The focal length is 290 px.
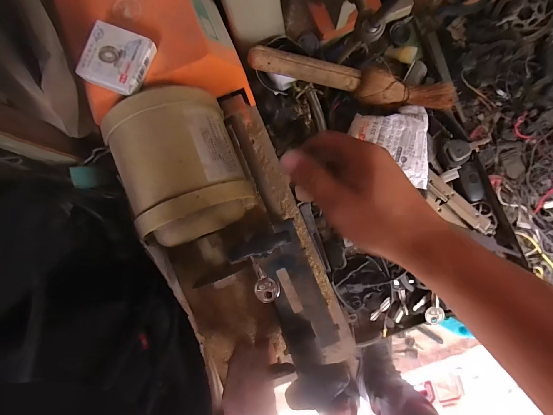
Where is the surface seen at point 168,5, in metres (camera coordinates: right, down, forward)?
(-0.093, -0.173, 0.251)

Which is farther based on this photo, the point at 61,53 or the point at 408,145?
the point at 408,145

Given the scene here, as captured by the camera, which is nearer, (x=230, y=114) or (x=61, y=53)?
(x=61, y=53)

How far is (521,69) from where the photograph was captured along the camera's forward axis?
856mm

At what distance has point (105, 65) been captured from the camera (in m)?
0.228

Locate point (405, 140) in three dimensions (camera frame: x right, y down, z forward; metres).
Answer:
(0.147, -0.076, 0.333)

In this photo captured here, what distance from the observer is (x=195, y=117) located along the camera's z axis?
0.240 meters

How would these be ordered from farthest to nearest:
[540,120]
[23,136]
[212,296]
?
[540,120]
[212,296]
[23,136]

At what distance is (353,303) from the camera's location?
363mm

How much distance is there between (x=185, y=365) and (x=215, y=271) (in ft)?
0.287

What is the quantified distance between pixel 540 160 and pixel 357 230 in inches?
37.82

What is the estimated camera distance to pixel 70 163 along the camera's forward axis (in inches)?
9.88

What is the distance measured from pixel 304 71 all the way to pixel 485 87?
856mm

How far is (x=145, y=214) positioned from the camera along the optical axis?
0.752ft

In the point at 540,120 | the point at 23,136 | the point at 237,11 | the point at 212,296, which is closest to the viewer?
the point at 23,136

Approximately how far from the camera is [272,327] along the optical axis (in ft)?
1.087

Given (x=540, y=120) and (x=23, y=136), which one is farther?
(x=540, y=120)

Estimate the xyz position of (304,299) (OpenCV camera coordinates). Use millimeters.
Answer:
(27, 91, 289)

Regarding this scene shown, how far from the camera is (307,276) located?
29.0 centimetres

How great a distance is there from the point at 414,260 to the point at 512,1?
3.542 ft

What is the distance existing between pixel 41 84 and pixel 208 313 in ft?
0.843

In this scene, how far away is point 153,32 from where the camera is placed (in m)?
0.241

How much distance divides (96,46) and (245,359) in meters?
0.281
